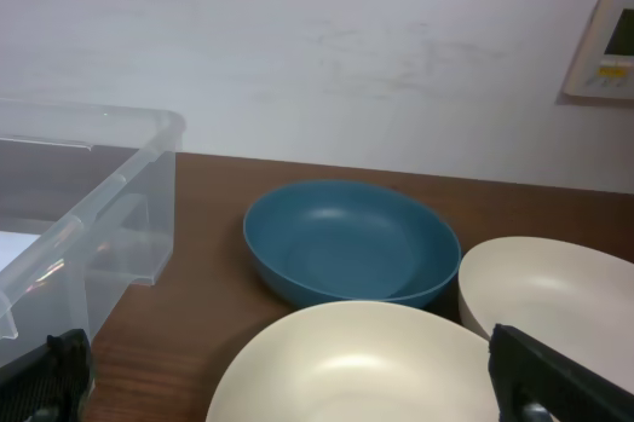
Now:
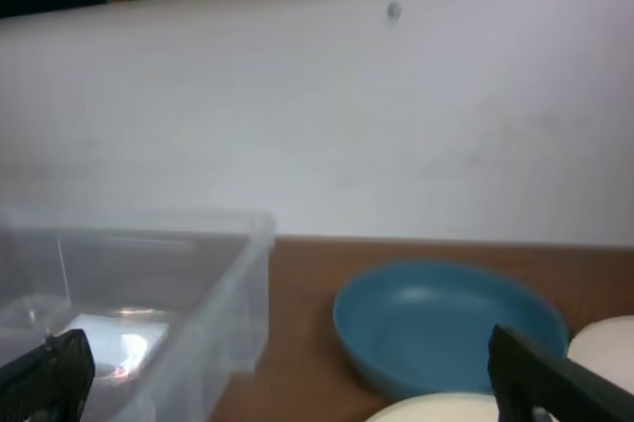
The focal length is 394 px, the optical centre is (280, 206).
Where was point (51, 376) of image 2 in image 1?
on the gripper
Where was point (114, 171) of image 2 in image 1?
out of view
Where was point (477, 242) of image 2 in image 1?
[391, 171]
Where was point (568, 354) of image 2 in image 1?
[461, 266]
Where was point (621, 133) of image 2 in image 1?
[530, 72]
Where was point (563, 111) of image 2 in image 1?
[484, 44]
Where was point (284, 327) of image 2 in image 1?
[192, 242]
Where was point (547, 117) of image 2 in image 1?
[469, 48]
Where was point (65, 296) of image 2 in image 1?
out of view
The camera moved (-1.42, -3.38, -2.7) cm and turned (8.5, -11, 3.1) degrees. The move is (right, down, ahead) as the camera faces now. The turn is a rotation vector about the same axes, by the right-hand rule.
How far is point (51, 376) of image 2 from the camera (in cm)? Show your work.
Same point in image 1: it moves with the camera, so can't triangulate
Depth by eye ≈ 8.2 cm
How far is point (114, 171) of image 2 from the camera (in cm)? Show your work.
Same point in image 1: out of view, so can't triangulate
Depth by eye ≈ 71.8 cm
